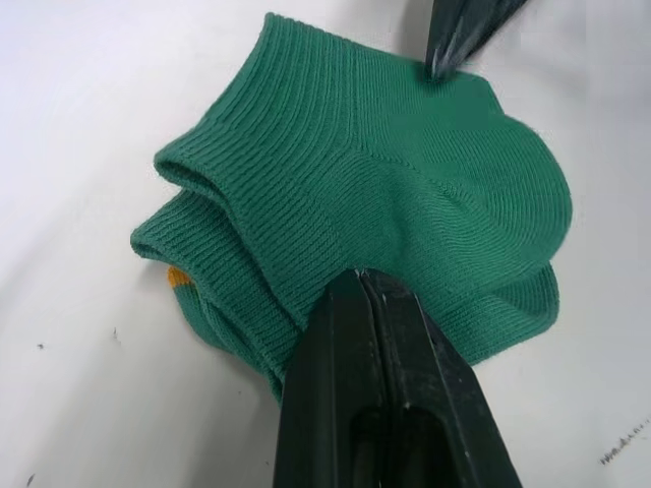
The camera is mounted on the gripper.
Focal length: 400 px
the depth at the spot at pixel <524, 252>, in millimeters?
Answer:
107
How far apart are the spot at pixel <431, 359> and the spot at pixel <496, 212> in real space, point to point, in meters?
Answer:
0.066
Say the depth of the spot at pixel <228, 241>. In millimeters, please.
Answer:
86
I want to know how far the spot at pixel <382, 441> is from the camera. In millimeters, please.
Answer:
58
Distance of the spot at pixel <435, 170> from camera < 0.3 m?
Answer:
Yes.
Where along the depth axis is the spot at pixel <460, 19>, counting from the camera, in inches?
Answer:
4.9
